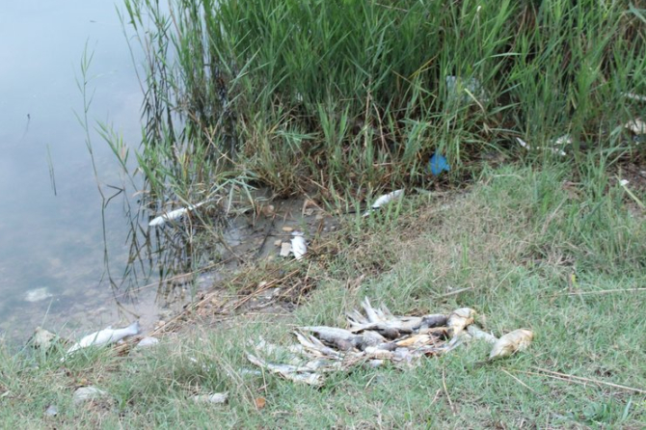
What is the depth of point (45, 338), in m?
2.883
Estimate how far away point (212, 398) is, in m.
2.209
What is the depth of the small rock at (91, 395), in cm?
232.2
